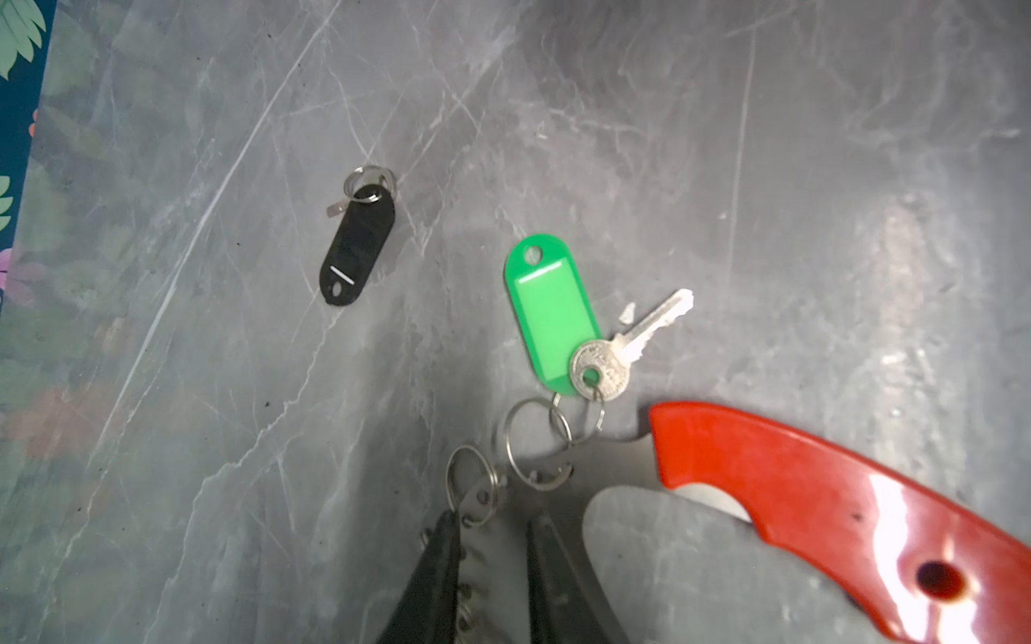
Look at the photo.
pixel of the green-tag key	(x=549, y=312)
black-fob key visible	Yes.
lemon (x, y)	No lemon visible.
